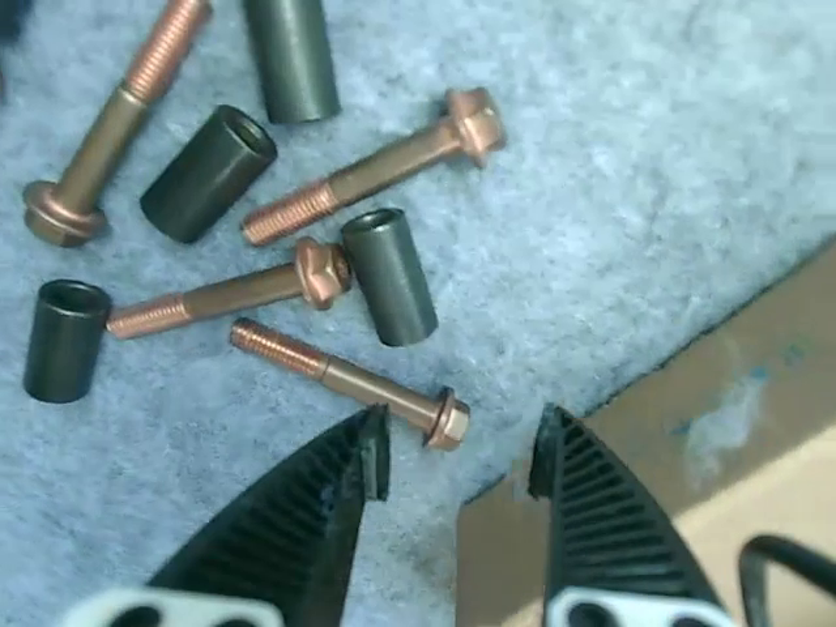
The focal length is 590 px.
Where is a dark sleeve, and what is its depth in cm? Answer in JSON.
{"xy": [388, 276], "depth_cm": 15.5}
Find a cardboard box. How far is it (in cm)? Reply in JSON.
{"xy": [679, 392], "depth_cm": 16.2}
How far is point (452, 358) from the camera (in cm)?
18.0
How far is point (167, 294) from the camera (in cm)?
17.2
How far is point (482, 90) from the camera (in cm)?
13.8
